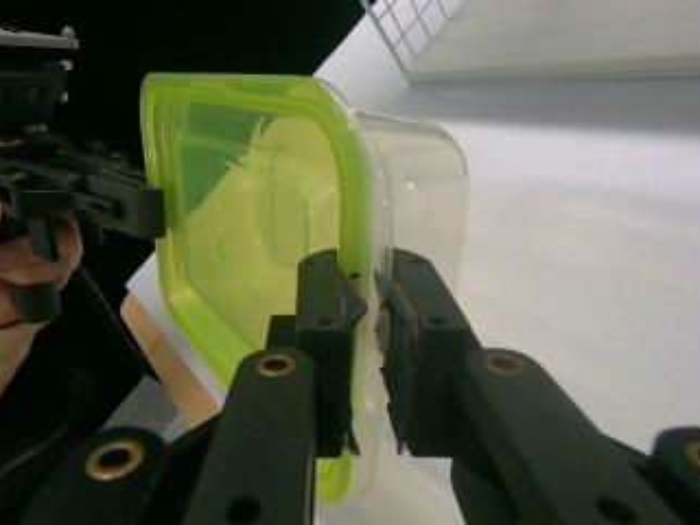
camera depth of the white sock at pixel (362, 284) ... Not in the image.
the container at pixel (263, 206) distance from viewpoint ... 7.2 inches.
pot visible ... No.
